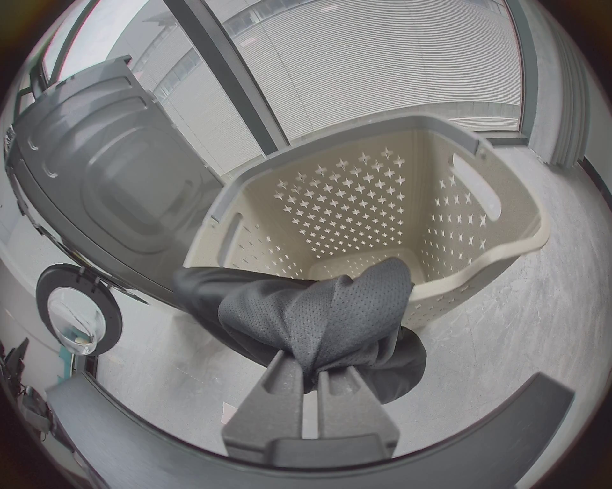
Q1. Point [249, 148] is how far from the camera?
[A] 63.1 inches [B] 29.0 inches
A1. [B] 29.0 inches

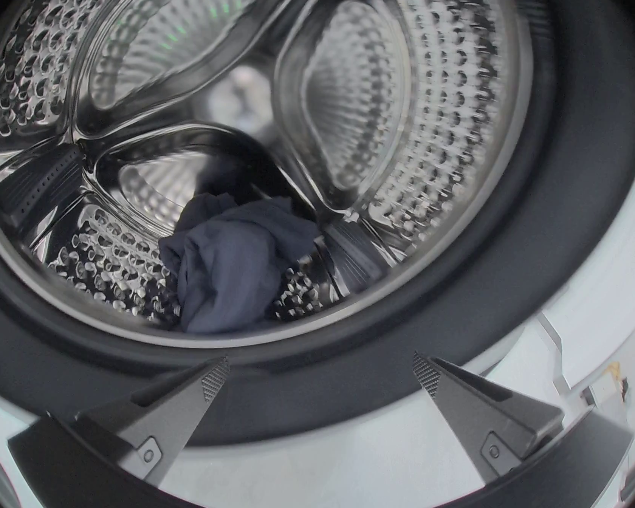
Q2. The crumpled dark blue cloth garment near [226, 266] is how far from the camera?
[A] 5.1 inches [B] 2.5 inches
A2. [A] 5.1 inches

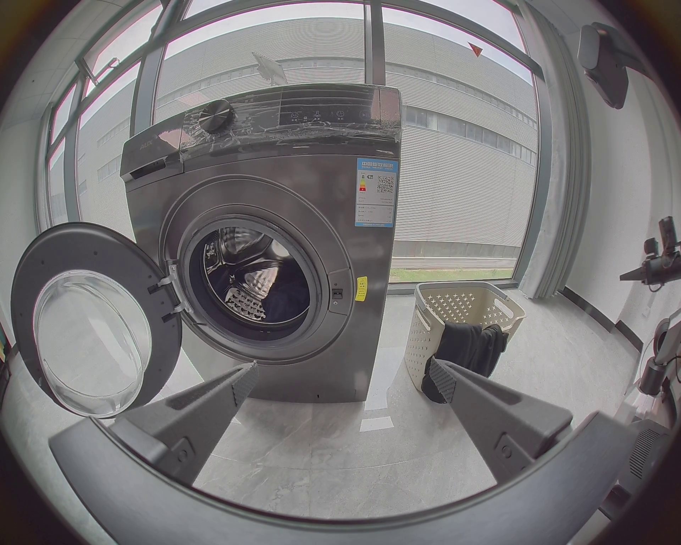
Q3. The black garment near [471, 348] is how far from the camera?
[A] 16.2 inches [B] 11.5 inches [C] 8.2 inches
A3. [A] 16.2 inches

